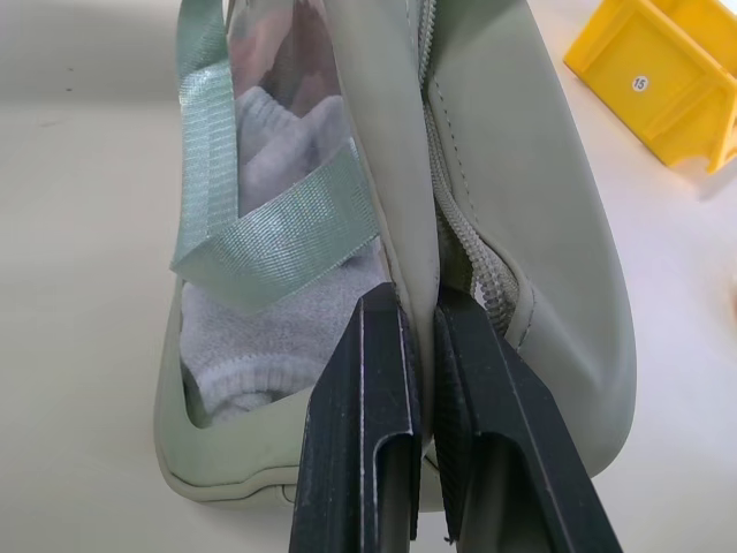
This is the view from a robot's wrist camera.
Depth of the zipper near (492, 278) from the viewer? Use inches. about 3.6 in
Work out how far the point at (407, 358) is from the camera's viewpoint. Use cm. about 6.6 cm
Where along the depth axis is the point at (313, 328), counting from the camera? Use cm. about 15.2 cm
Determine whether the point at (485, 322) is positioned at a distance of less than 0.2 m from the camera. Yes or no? yes
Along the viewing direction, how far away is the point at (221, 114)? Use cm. about 17.5 cm
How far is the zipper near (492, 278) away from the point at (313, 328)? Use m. about 0.076 m
